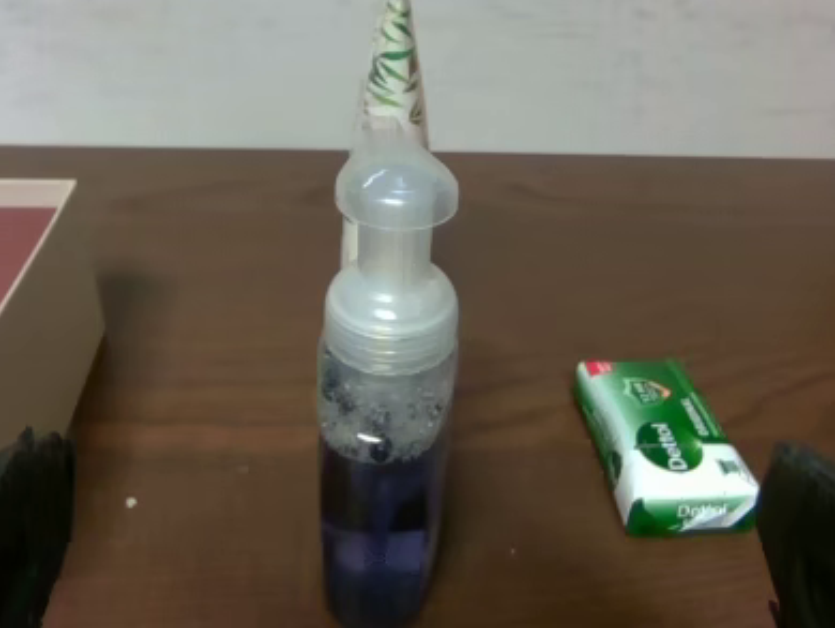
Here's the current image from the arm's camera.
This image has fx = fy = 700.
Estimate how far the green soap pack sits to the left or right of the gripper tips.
Right by 10.9 centimetres.

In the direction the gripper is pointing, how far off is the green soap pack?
14.3 centimetres.

